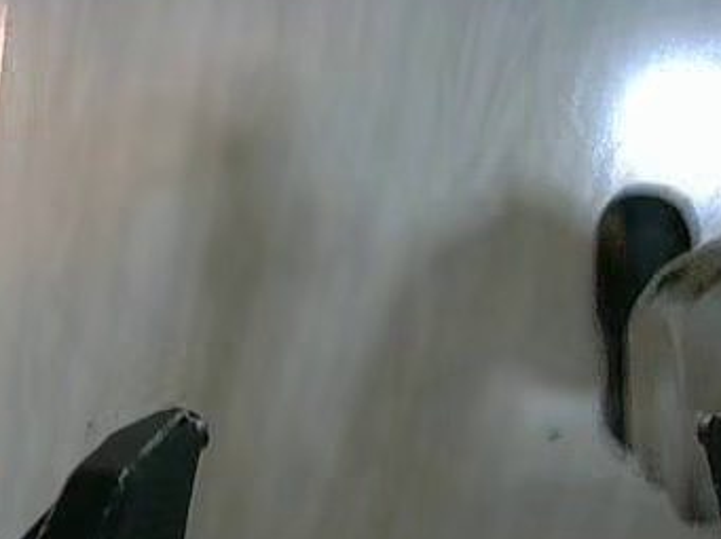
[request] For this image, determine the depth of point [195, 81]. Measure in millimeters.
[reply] 648 mm
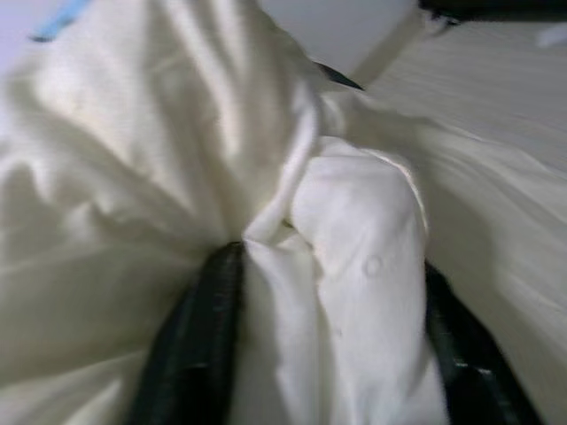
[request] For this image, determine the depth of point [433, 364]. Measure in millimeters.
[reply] 69 mm
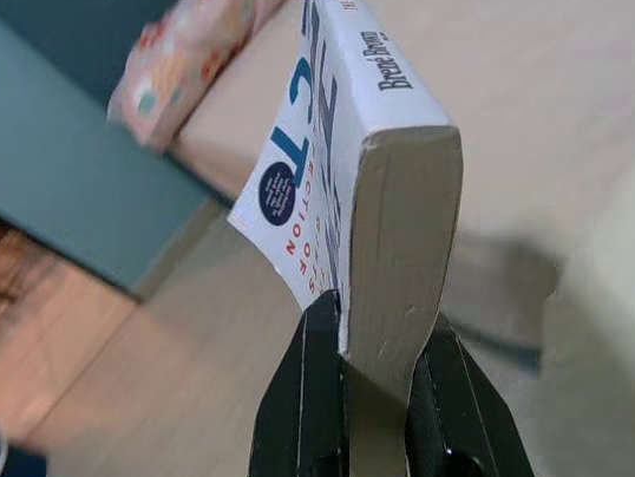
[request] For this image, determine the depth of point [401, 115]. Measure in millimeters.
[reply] 63 mm
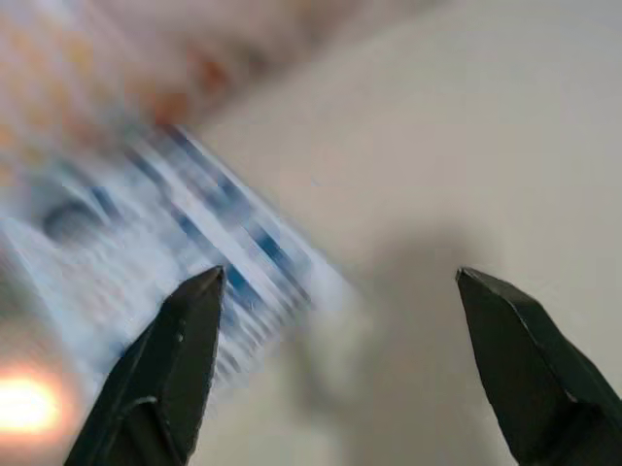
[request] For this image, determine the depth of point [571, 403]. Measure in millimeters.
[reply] 64 mm
